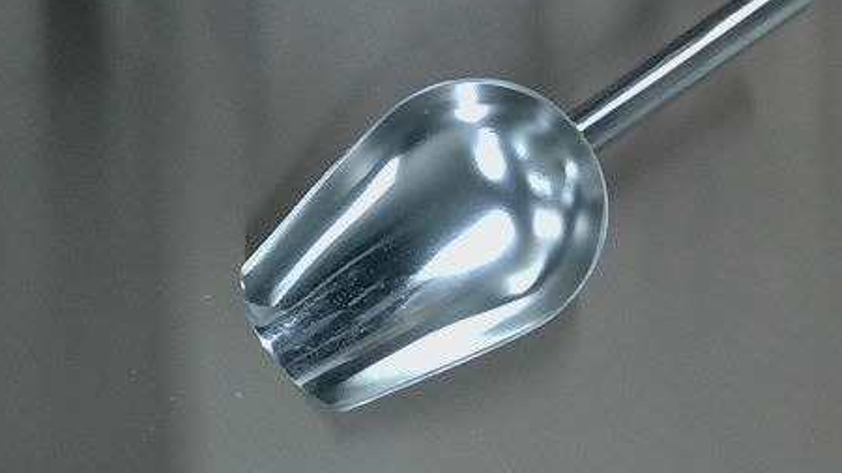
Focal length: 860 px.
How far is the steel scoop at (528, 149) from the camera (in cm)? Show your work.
Physical size ≈ 8.0 cm
Edges: (491, 80), (592, 269)
Size in the image = sqrt((592 - 491)^2 + (269 - 80)^2) = 214 px
Depth = focal length * physical size / size in the image = 860 * 8.0 / 214 = 32.1 cm
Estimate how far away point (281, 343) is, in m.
0.36
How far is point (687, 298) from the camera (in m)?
0.37
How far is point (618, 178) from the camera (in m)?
0.37
